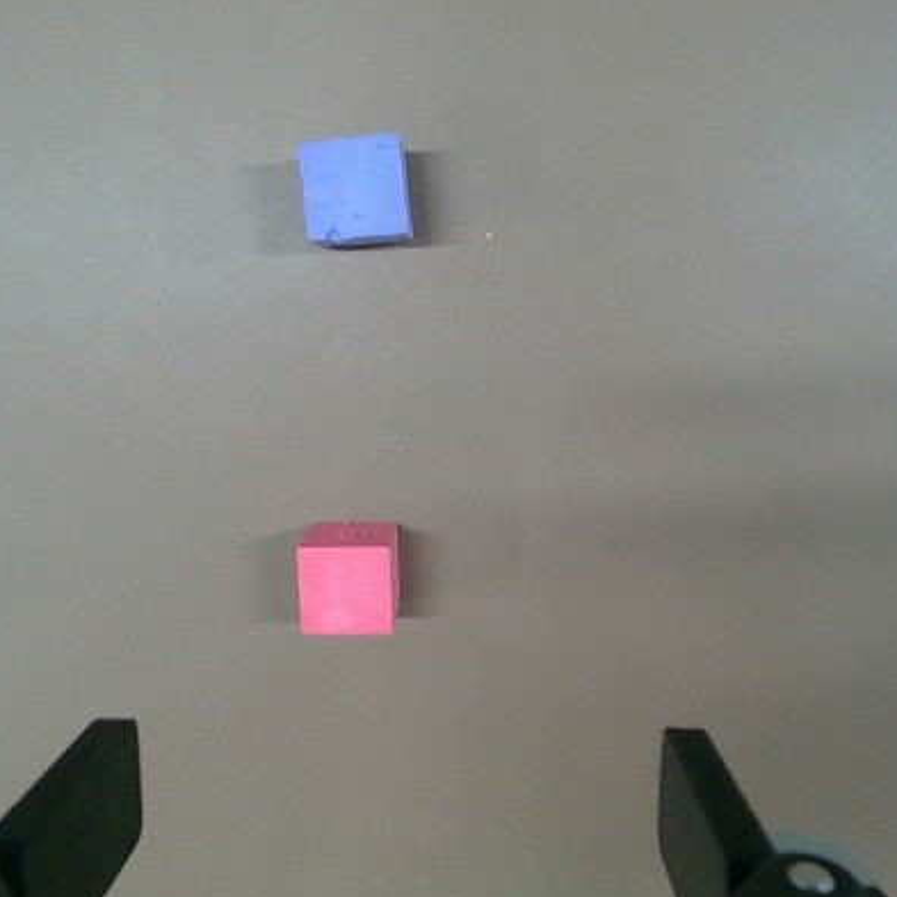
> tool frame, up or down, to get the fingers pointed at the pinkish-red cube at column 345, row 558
down
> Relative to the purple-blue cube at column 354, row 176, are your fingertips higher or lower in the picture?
lower
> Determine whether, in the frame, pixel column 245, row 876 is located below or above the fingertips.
below
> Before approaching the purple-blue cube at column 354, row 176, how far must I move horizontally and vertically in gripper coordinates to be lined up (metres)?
left: 0.051 m, up: 0.188 m
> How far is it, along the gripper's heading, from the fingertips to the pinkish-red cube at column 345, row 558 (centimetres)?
39.7 cm
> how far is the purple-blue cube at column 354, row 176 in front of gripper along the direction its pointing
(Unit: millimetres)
379 mm
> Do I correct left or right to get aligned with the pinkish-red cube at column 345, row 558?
left
